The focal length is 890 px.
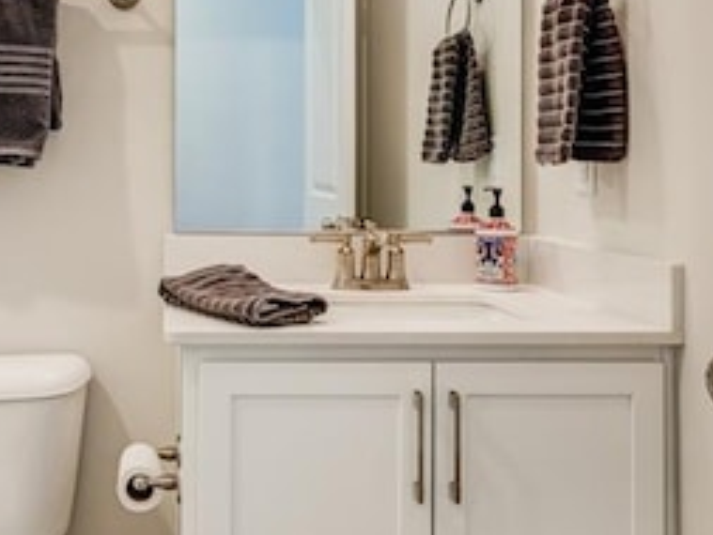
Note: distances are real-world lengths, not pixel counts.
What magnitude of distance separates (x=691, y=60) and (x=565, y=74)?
8.5 inches

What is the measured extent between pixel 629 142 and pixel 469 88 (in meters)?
0.43

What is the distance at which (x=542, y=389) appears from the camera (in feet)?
4.83

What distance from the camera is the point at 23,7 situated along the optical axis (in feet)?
5.30

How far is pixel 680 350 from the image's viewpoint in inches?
59.5

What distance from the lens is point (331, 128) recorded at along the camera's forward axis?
6.20 feet

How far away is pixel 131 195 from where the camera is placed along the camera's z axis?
71.7 inches

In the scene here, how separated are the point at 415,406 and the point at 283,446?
8.2 inches

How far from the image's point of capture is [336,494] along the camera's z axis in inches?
55.9

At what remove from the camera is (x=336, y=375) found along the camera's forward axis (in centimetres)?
141

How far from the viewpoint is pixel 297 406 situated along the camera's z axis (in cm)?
140

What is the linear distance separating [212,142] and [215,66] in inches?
6.3

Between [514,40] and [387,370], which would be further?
[514,40]

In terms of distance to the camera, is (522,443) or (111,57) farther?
(111,57)

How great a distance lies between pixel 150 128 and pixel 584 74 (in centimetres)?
84

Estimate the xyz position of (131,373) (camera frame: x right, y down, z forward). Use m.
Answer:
(-0.48, 0.22, 1.86)

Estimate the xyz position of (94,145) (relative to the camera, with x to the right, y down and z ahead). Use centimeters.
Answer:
(-55, -26, 179)

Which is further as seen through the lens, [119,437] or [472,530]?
[119,437]

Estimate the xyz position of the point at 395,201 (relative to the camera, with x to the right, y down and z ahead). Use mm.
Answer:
(74, -145, 1929)

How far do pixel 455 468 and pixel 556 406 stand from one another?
18 cm

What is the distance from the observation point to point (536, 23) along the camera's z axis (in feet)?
6.32
